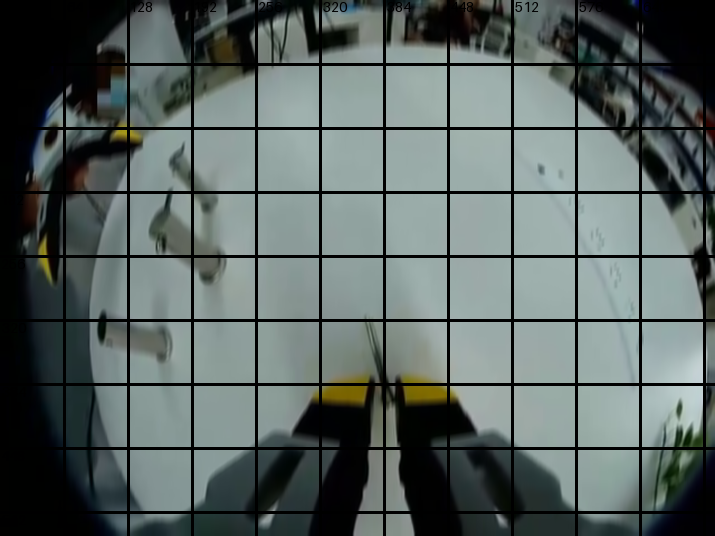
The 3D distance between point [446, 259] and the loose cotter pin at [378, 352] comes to 7.4 centimetres.
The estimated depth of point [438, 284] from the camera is 14.4 centimetres.
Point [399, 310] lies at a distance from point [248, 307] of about 9.7 centimetres.
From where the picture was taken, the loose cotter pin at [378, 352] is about 12.9 centimetres away.
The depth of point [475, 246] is 15.5 centimetres.
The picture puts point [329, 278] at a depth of 14.6 centimetres.
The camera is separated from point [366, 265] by 14.9 centimetres.
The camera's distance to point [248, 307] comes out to 13.9 centimetres.
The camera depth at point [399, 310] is 13.8 centimetres.
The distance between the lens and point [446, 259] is 15.1 centimetres.
